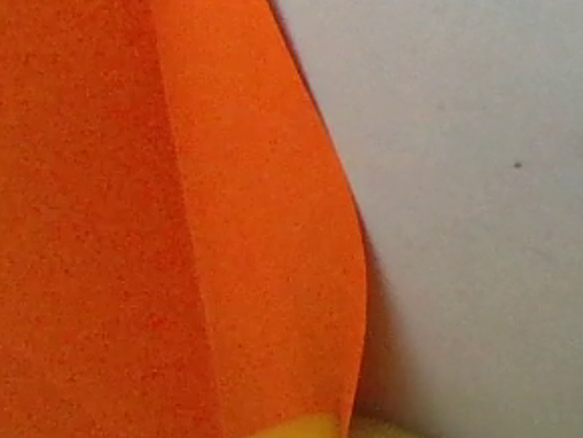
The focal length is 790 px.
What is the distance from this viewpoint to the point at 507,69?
6.0 cm

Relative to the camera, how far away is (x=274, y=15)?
77 mm

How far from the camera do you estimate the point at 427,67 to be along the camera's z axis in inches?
2.59

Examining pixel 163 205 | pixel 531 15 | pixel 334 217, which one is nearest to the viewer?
pixel 531 15

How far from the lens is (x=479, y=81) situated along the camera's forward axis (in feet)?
0.204

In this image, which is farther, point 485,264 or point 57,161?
point 57,161

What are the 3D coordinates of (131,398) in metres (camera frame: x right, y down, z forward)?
(-0.021, 0.023, 0.105)

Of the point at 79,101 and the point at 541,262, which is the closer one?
the point at 541,262

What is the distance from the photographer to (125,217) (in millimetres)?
99

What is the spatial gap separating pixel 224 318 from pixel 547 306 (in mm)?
47

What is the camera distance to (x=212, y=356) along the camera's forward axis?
4.20 inches

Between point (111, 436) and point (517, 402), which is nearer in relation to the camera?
point (517, 402)

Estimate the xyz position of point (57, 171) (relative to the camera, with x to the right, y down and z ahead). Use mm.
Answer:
(-28, -6, 95)

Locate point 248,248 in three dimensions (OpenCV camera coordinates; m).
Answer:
(-0.005, 0.003, 0.092)

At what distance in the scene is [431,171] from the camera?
2.75 inches

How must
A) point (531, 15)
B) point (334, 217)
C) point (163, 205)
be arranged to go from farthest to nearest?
1. point (163, 205)
2. point (334, 217)
3. point (531, 15)

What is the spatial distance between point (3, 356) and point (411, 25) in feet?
0.213

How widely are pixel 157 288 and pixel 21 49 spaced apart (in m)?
0.034

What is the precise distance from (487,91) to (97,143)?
5.2cm

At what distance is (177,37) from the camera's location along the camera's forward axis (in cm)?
8.9

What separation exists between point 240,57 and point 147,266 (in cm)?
3.3

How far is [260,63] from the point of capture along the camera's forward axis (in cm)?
7.9
